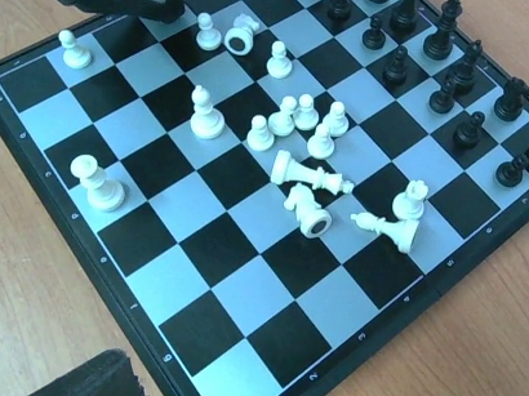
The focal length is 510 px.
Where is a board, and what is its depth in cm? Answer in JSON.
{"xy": [261, 279], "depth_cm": 26.9}
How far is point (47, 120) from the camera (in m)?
0.298
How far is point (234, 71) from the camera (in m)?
0.322
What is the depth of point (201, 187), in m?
0.287
